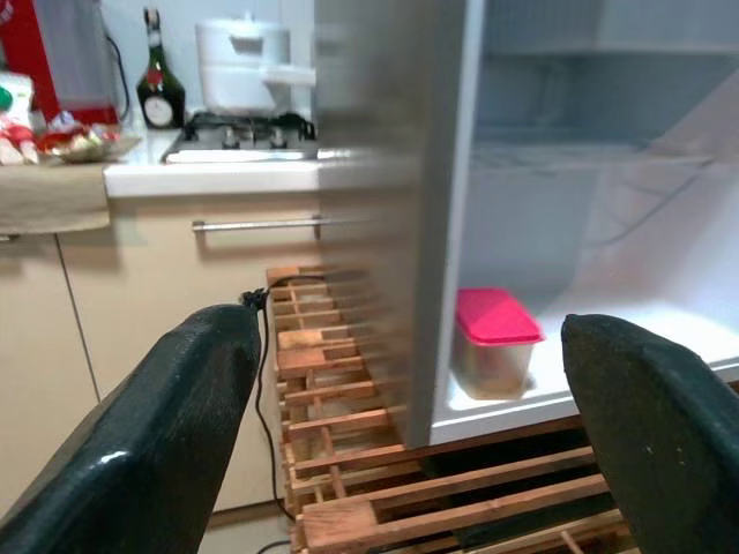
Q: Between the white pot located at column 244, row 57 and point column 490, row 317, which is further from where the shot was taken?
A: white pot located at column 244, row 57
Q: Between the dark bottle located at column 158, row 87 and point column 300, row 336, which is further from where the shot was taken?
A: dark bottle located at column 158, row 87
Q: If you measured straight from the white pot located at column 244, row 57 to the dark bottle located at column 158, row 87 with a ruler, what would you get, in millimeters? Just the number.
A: 191
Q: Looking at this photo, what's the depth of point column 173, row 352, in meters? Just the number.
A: 0.073
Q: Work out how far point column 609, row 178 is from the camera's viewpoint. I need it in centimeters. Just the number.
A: 57.5
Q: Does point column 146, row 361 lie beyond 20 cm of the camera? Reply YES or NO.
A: NO.
